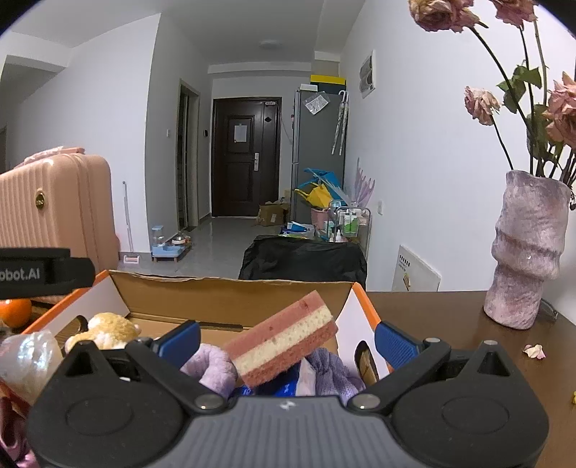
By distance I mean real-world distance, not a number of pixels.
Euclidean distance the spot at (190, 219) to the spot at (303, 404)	12.6ft.
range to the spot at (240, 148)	13.8ft.
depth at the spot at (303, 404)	0.2ft.
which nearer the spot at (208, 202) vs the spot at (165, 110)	The spot at (165, 110).
